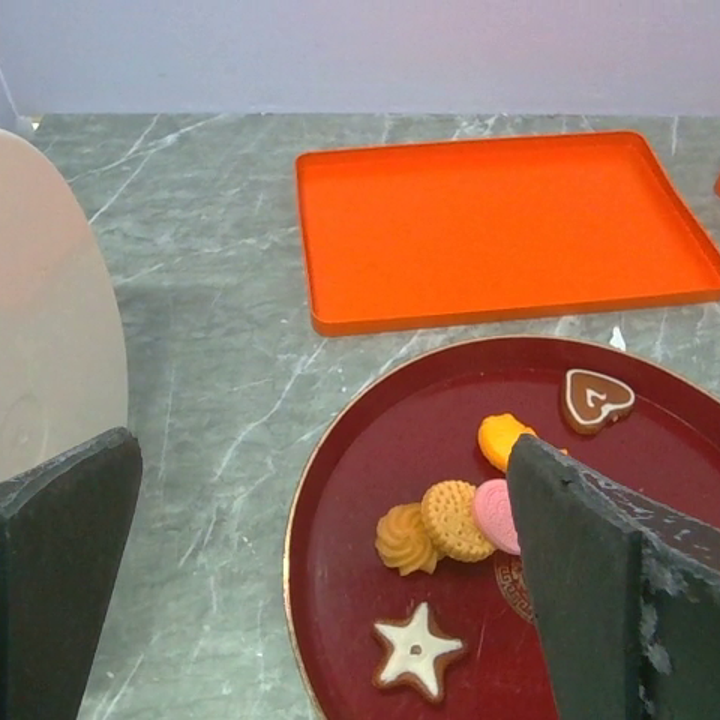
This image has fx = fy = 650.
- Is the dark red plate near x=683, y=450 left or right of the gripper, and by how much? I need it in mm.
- right 217 millimeters
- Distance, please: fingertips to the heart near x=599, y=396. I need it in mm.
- 317 millimeters
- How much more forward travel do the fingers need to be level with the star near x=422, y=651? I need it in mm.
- 13 millimeters
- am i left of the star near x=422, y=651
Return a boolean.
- true
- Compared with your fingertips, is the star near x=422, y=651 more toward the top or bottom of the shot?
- bottom
